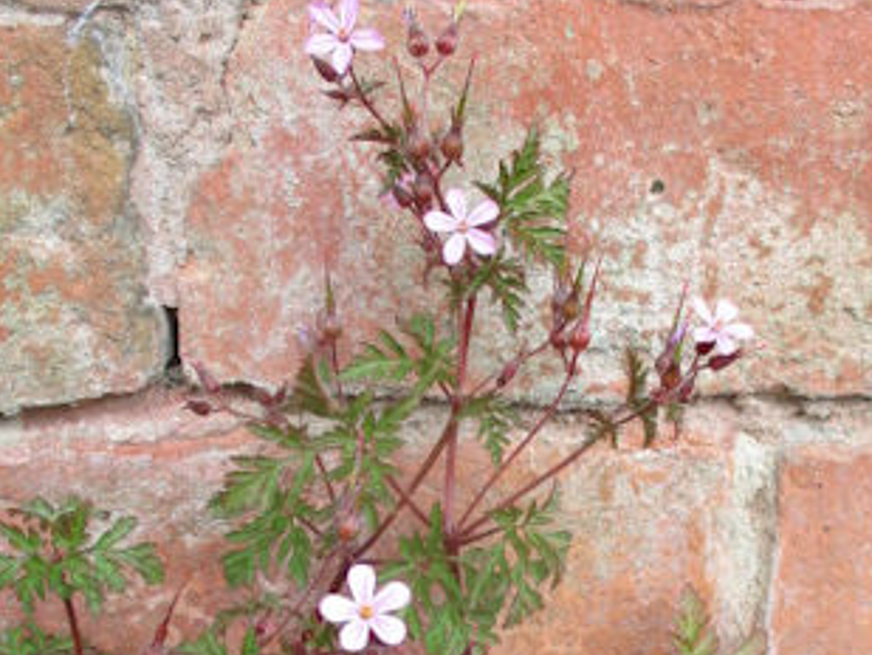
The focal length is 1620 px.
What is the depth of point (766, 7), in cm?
27.8
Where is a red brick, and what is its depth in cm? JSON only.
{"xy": [610, 591], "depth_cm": 30.8}
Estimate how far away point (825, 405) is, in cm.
30.2
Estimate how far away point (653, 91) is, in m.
0.28
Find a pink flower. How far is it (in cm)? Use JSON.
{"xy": [368, 608], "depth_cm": 24.7}
